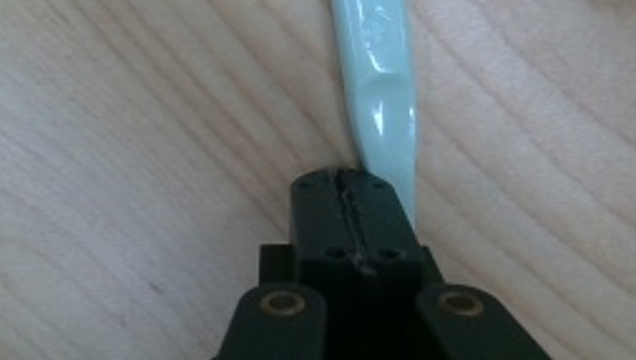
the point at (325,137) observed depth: 10.4 cm
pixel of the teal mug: teal mug not found
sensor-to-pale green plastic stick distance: 9.7 cm
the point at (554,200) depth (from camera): 10.8 cm
